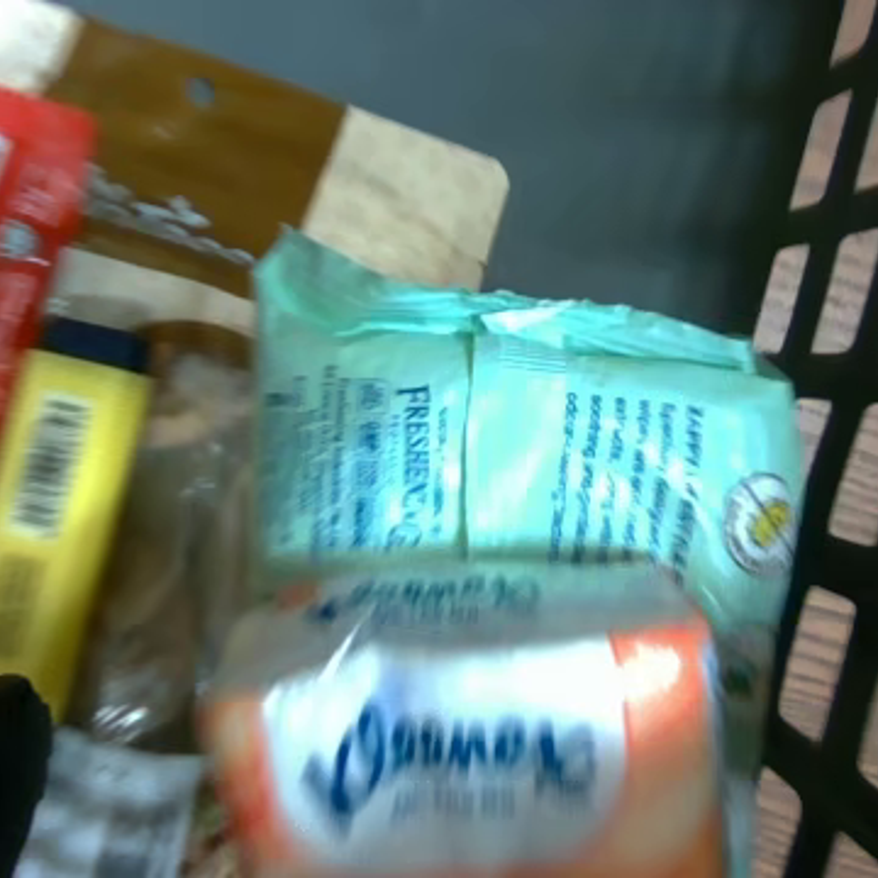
If a divider were set up midway between the green packet @ (501, 425) and the yellow bottle @ (84, 389), which compartment would the green packet @ (501, 425) end up in, from the camera's view: right or left? Answer: right
In the OpenGL convention, where the camera looks down the negative z axis, which object has the more negative z value, the green packet @ (501, 425) or the yellow bottle @ (84, 389)? Answer: the yellow bottle
Which way, left or right, would the yellow bottle @ (84, 389) travel in the picture if someone kicked it straight away from the green packet @ (501, 425)? Answer: left
